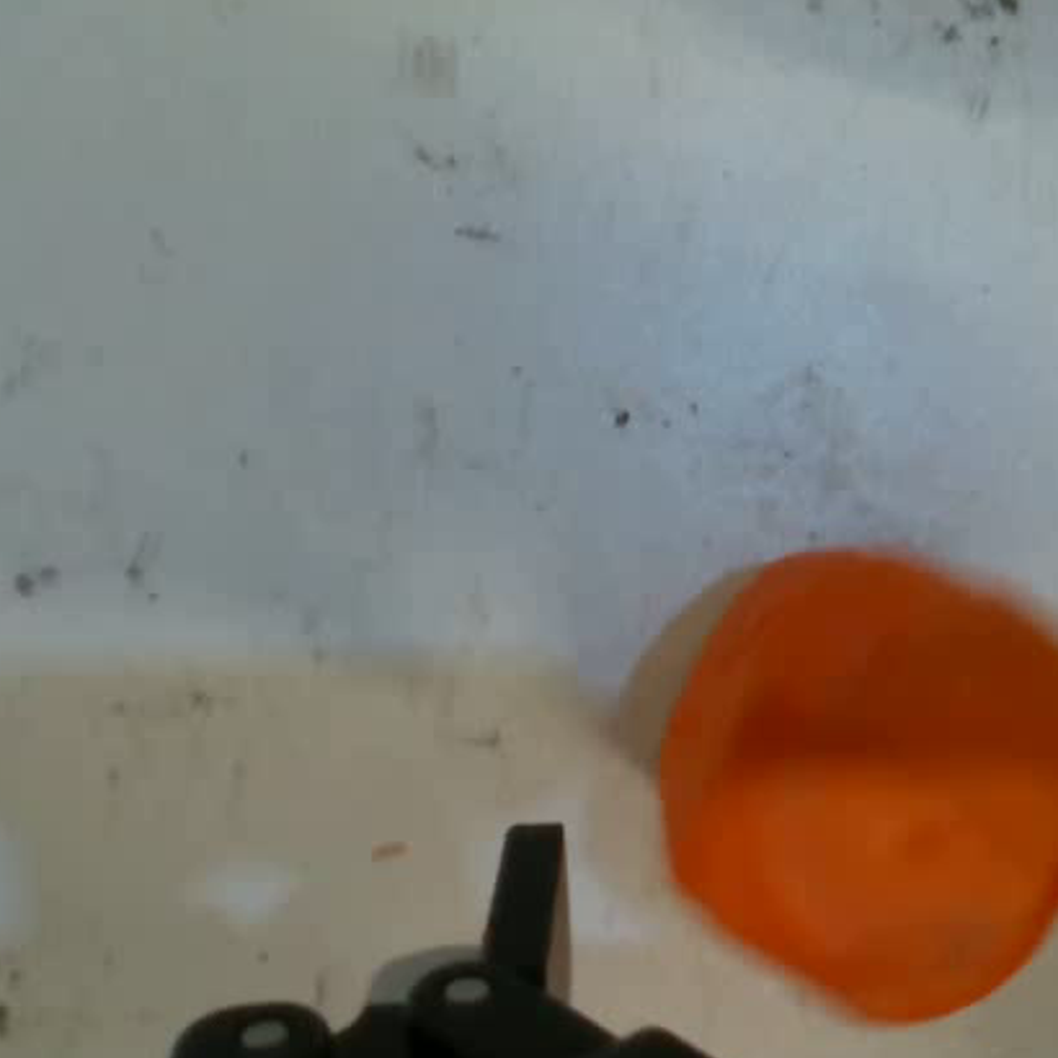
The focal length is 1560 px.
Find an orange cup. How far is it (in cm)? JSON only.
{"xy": [891, 783], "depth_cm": 21.3}
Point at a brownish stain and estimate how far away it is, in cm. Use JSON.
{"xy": [236, 829], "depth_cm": 24.7}
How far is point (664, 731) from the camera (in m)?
0.251
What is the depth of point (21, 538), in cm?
24.1
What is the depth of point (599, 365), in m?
0.247
